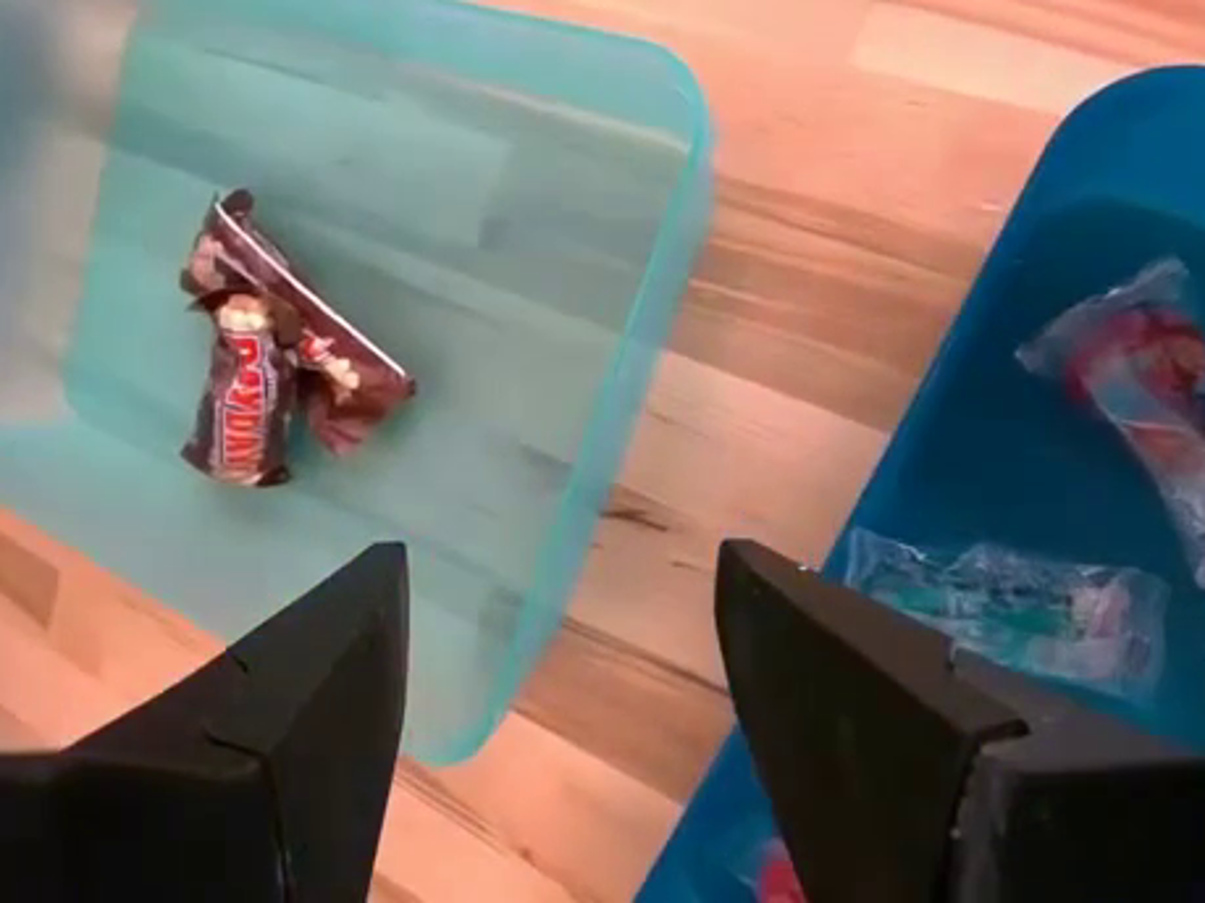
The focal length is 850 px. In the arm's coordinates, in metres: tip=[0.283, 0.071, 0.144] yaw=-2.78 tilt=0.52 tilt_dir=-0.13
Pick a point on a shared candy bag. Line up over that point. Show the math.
Shared candy bag: at (1122, 350)
Where the gripper would land: (774, 435)
Error right in the picture ≈ 0.080 m
Error up in the picture ≈ 0.026 m
Picture right, in the arm's axes = (cos(yaw), sin(yaw)) = (cos(-2.78), sin(-2.78)) = (-0.935, -0.354)
Picture up, in the arm's axes = (-sin(yaw), cos(yaw)) = (0.354, -0.935)
Move = error right · picture right + error up · picture up = 0.080 · (-0.935, -0.354) + 0.026 · (0.354, -0.935) = (-0.066, -0.053) m
Target = tip + move = (0.283, 0.071) + (-0.066, -0.053) = (0.217, 0.018) m
Length of the move = √((-0.066)² + (-0.053)²) = 0.085 m
Already lined up (within 0.02 m)? 0.085 ≥ 0.02, so no
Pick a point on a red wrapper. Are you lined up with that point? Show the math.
Red wrapper: at (353, 387)
Where the gripper would land: (774, 435)
Error right in the picture ≈ -0.126 m
Error up in the picture ≈ 0.012 m
Picture right, in the arm's axes = (cos(yaw), sin(yaw)) = (cos(-2.78), sin(-2.78)) = (-0.935, -0.354)
Picture up, in the arm's axes = (-sin(yaw), cos(yaw)) = (0.354, -0.935)
Move = error right · picture right + error up · picture up = -0.126 · (-0.935, -0.354) + 0.012 · (0.354, -0.935) = (0.122, 0.033) m
Target = tip + move = (0.283, 0.071) + (0.122, 0.033) = (0.405, 0.104) m
Length of the move = √(0.122² + 0.033²) = 0.126 m
Lined up (within 0.02 m)? 0.126 ≥ 0.02, so no
